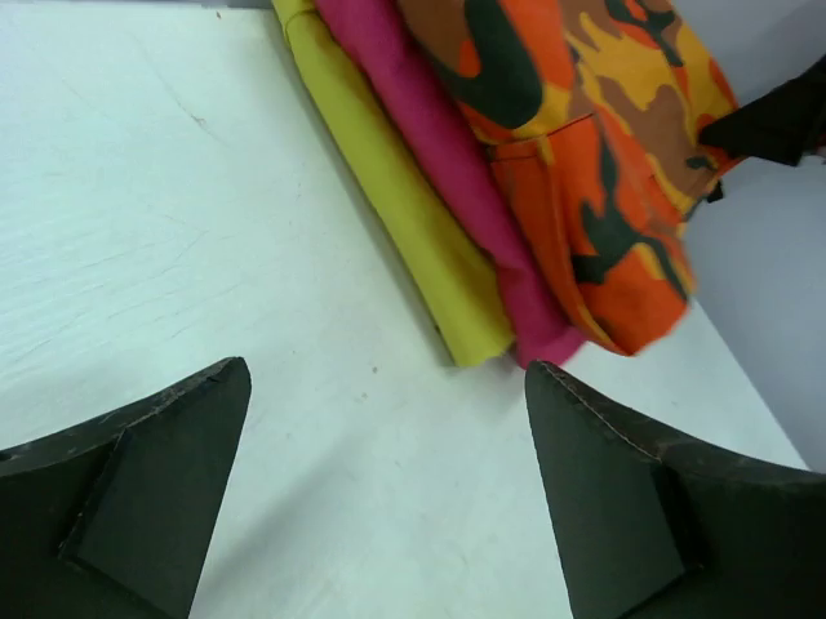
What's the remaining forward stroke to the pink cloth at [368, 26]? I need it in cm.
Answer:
21.2 centimeters
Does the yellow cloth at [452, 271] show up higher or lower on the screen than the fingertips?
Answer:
higher
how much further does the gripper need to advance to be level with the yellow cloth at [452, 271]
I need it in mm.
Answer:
114 millimeters
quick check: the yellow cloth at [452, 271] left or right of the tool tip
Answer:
right
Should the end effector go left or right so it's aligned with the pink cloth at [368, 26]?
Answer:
left
